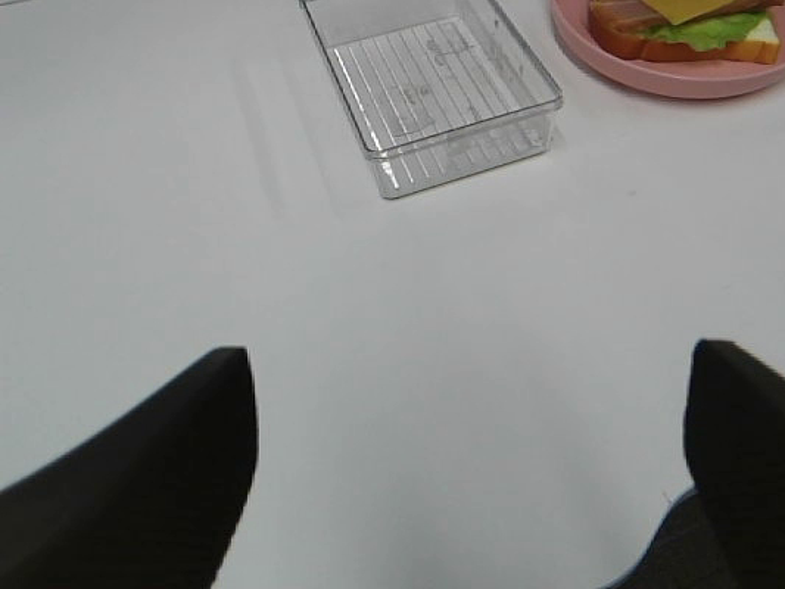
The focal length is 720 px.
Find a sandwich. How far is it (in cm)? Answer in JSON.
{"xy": [695, 3], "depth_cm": 54.0}
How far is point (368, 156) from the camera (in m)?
0.44
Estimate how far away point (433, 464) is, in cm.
36.0
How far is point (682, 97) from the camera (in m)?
0.53
